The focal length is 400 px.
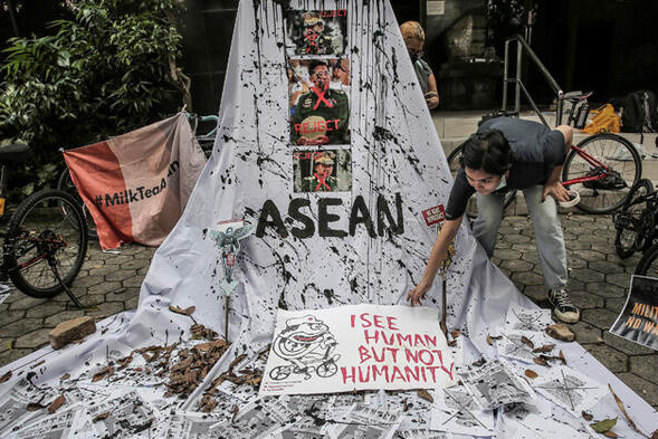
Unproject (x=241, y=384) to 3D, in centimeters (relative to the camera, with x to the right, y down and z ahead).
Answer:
(-47, 91, 217)

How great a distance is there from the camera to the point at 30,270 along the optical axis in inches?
147

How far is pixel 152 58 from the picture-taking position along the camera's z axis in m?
5.61

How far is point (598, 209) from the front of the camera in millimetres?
4857

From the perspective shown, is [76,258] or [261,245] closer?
[261,245]

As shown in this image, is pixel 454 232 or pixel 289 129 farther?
pixel 289 129

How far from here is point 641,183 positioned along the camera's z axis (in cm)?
398

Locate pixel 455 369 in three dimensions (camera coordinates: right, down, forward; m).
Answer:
(0.71, 0.84, 2.15)

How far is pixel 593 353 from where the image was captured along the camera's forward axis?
2.30 m

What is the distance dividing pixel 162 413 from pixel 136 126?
4641 millimetres

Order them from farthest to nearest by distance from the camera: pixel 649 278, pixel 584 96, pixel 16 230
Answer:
pixel 584 96 > pixel 16 230 > pixel 649 278

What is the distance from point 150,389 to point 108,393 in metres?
0.21

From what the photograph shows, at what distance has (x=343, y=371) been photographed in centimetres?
217

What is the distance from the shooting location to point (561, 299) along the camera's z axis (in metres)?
2.70

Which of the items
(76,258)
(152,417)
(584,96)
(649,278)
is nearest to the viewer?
(152,417)

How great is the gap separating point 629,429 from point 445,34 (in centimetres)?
853

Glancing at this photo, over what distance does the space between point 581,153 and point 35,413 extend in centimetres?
541

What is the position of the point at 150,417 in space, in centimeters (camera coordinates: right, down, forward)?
(-88, 98, 197)

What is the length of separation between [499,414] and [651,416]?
2.37ft

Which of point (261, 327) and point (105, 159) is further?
point (105, 159)

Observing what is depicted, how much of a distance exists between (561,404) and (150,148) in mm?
4251

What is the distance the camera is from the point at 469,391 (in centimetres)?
200

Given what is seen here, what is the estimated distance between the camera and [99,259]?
4.32m
